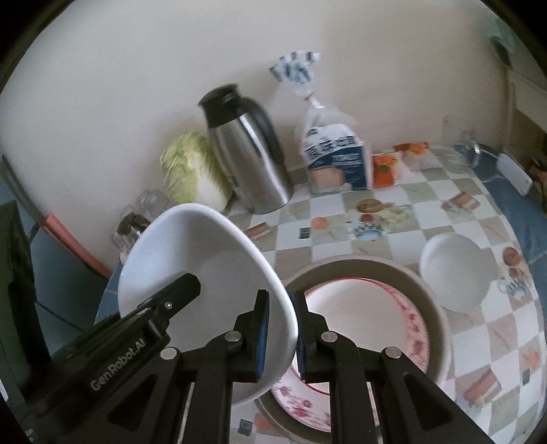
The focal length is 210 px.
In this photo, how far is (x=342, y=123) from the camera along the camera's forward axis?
31.3cm

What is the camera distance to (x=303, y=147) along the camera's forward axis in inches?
13.75

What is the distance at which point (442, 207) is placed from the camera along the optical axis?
0.303 meters

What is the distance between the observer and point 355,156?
33.4cm

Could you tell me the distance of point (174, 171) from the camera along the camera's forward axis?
0.381 meters

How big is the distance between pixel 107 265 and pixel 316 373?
1.691 metres

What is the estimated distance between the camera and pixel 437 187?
0.333 metres

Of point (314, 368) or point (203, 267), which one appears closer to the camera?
point (314, 368)

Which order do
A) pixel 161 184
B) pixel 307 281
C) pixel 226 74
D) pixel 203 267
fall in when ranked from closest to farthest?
pixel 203 267 < pixel 307 281 < pixel 226 74 < pixel 161 184

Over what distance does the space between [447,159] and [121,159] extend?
3.113 feet

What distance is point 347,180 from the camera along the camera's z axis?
0.385 metres

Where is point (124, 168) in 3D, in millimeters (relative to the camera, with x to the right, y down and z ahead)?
(-528, -251, 555)

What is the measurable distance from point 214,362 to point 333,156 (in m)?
0.366

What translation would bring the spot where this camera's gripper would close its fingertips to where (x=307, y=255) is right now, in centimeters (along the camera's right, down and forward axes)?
(5.0, -1.1, 22.4)

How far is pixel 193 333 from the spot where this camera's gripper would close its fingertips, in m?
0.078

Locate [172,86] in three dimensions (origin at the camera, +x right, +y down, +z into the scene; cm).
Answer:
(-26.0, -38.3, 36.8)

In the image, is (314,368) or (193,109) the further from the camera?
(193,109)

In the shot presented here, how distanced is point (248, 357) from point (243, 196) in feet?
1.289

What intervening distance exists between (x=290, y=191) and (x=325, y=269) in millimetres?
247

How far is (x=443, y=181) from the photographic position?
1.098 ft

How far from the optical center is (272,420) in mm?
161

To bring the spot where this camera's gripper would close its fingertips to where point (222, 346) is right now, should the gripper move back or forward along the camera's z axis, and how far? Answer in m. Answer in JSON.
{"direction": "back", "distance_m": 0.058}

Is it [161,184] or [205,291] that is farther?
[161,184]

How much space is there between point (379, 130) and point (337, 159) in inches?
8.10

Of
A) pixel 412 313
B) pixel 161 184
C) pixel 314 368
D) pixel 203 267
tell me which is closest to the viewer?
pixel 314 368

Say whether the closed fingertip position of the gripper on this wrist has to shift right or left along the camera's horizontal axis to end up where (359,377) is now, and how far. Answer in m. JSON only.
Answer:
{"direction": "right", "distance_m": 0.026}

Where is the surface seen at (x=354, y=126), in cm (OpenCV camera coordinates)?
(13.6, -20.2, 31.5)
